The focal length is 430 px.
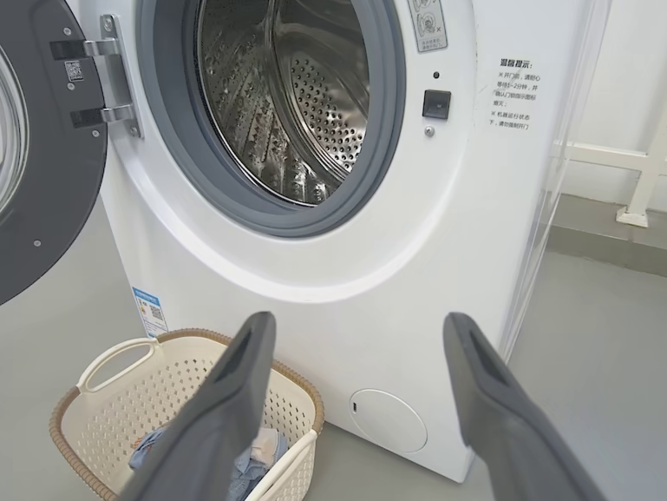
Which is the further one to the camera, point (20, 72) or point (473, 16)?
point (20, 72)

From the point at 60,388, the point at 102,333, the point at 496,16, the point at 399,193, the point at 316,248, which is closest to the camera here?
the point at 496,16

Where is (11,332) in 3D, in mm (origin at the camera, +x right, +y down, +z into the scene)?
(-615, 158, 819)

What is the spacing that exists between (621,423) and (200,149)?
71.2 cm

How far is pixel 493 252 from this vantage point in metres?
0.354

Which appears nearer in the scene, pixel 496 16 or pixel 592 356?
pixel 496 16

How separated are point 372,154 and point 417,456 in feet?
1.252

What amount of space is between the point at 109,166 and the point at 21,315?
0.495 meters

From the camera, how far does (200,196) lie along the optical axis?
1.799ft

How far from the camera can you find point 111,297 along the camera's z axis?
91.6cm

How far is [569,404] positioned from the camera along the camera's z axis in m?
0.653

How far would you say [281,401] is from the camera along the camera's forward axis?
0.556 meters

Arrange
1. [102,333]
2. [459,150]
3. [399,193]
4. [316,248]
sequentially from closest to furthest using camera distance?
[459,150], [399,193], [316,248], [102,333]

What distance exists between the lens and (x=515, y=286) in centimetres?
36.0

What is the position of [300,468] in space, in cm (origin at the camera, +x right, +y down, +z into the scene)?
(-3.4, 22.4, 44.0)

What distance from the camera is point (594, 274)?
97.5cm

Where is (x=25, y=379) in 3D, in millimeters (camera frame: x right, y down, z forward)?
(-514, 216, 713)

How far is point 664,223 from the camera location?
3.425 feet

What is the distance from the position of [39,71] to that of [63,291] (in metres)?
0.635

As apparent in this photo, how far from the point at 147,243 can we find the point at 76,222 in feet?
0.393

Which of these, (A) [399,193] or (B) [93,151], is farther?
(B) [93,151]

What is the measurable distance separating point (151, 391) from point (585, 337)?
753 mm

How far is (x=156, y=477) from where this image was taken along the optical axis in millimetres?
63
